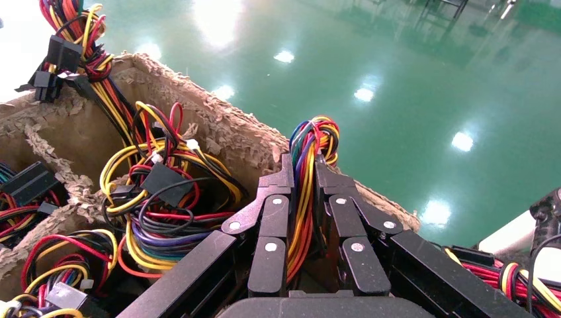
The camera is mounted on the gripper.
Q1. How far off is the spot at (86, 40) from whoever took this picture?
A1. About 20.2 cm.

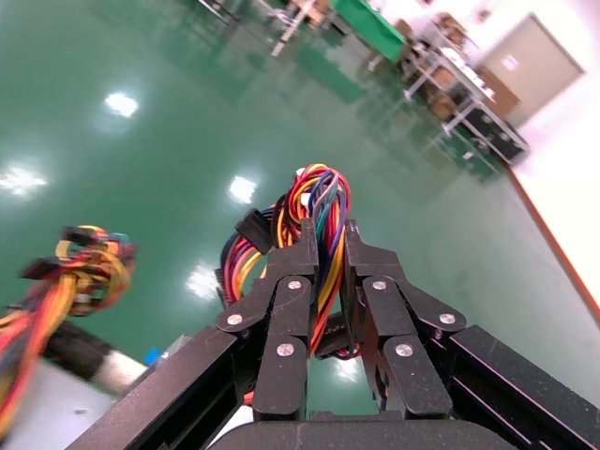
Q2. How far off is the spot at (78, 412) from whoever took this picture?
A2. About 22.4 cm.

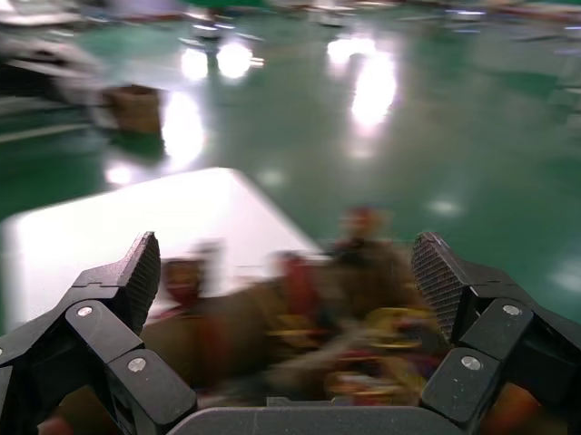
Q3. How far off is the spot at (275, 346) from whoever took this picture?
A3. About 40.3 cm.

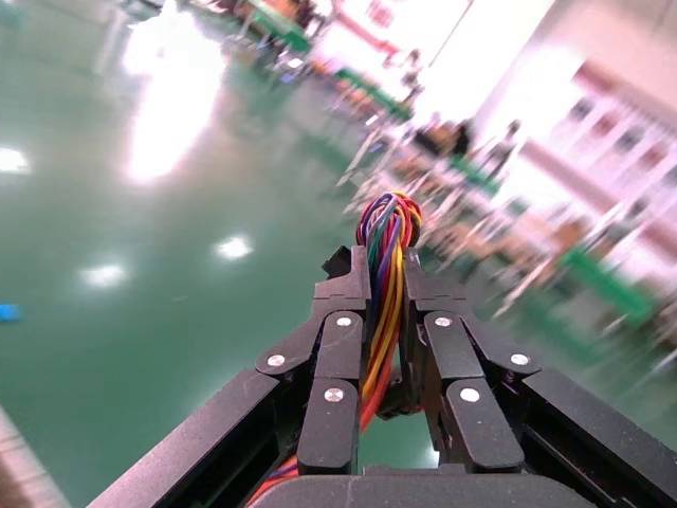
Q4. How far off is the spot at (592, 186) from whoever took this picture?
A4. About 474.4 cm.

